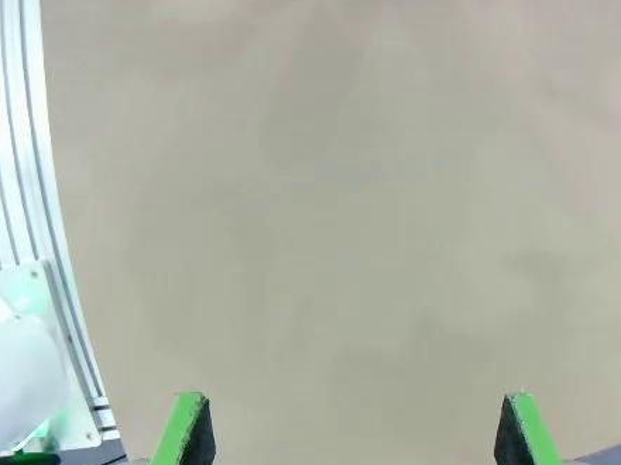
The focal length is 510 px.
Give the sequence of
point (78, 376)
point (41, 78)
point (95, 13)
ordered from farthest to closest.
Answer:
point (78, 376) → point (41, 78) → point (95, 13)

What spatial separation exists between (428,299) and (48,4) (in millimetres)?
431

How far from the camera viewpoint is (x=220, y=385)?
433 millimetres

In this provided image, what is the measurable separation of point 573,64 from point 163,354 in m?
0.45

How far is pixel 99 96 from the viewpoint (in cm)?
39.9

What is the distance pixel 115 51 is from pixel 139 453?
0.37m

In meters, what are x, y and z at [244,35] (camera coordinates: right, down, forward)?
(-0.056, -0.161, 0.396)

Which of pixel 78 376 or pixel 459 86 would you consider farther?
pixel 78 376

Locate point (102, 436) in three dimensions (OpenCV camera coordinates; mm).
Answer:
(-266, 246, 567)

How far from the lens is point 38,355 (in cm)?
50.9

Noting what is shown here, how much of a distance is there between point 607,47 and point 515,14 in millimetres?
98

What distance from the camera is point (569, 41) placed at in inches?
15.74

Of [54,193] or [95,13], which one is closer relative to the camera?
[95,13]

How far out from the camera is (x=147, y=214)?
1.353ft

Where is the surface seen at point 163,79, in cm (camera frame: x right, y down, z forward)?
(-12.3, -12.7, 39.9)

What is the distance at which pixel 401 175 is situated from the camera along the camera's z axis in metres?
0.41

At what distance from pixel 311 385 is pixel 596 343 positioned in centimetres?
28.2

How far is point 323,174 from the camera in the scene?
1.353ft

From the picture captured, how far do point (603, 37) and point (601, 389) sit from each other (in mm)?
353

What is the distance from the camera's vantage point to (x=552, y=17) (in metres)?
0.40

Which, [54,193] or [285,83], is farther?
[54,193]

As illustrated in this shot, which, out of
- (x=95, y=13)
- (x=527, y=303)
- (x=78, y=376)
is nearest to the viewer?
(x=95, y=13)

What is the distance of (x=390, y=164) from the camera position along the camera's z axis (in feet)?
1.35
